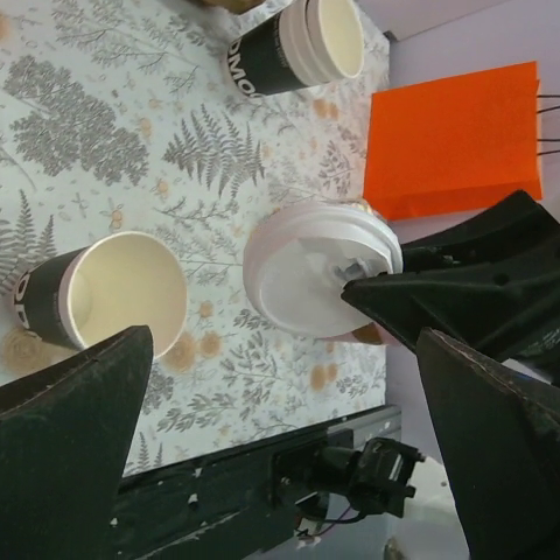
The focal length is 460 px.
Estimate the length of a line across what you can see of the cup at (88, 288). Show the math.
Real span ≈ 11.7 cm
Endpoints: (18, 281), (186, 299)
Apparent span = √((186 - 18)² + (299 - 281)²) = 169 px
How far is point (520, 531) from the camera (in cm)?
8.4
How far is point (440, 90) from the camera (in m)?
0.768
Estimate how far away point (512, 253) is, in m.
0.263
